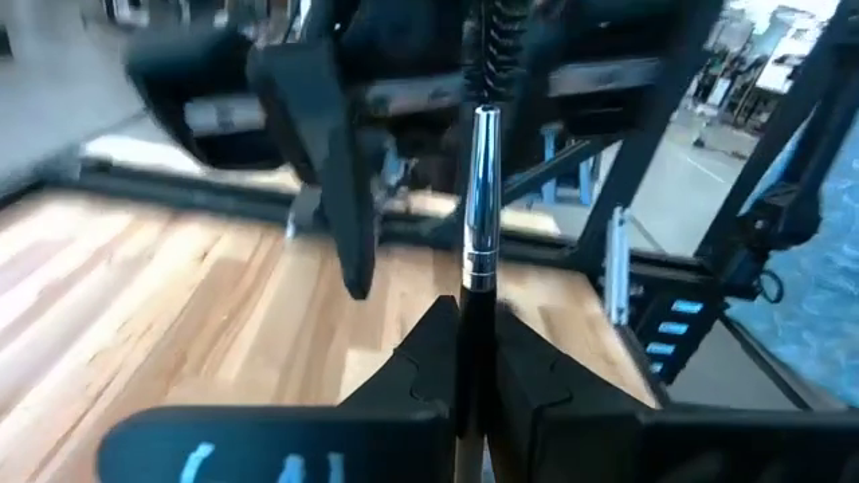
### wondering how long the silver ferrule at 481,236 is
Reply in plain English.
The longest measurement of the silver ferrule at 481,236 is around 3.5 cm.

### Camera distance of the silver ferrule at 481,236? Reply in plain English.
From the lens, the silver ferrule at 481,236 is about 8.4 cm away.

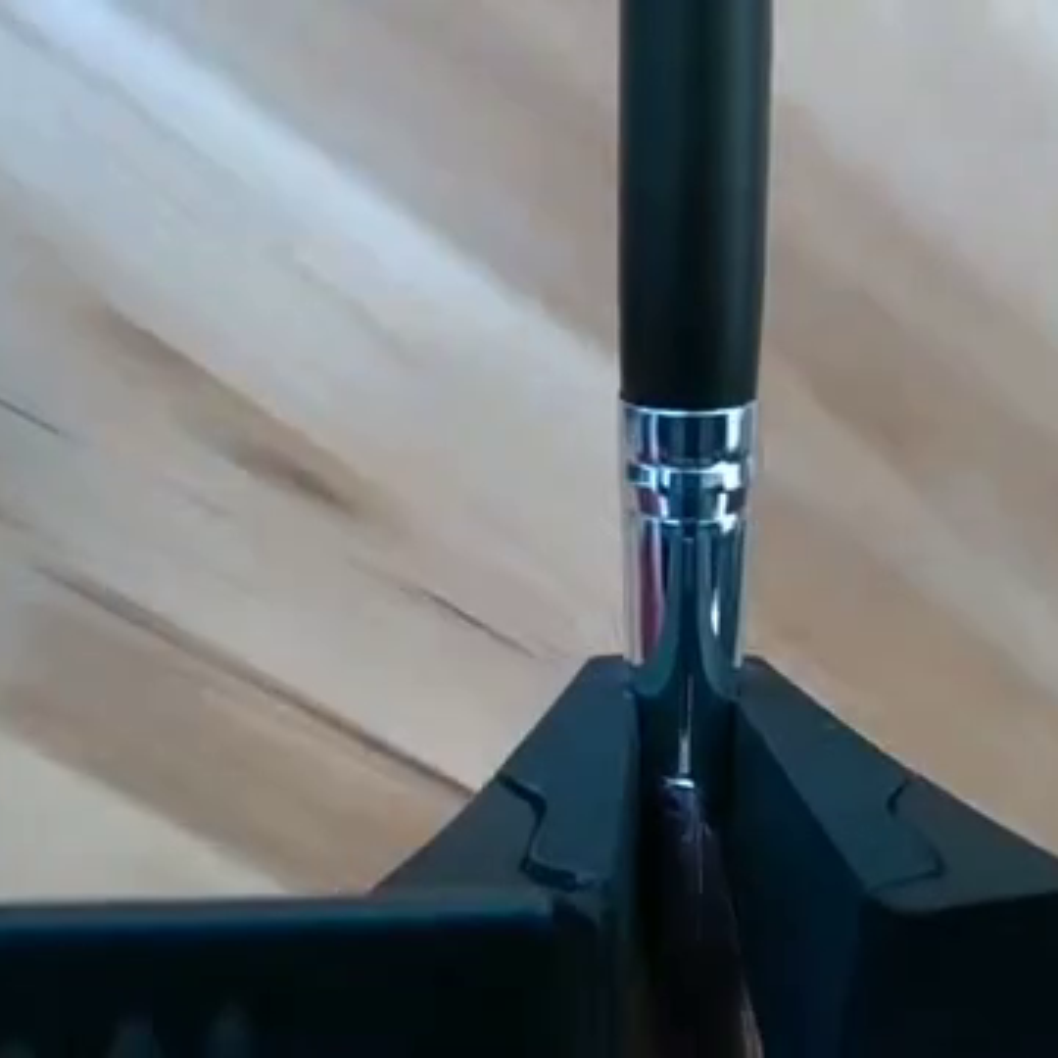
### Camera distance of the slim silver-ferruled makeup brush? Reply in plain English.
From the lens, the slim silver-ferruled makeup brush is about 7.8 cm away.

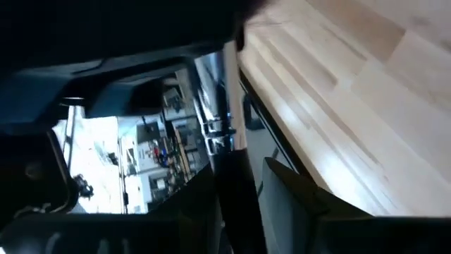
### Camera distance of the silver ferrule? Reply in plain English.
From the lens, the silver ferrule is about 7.4 cm away.

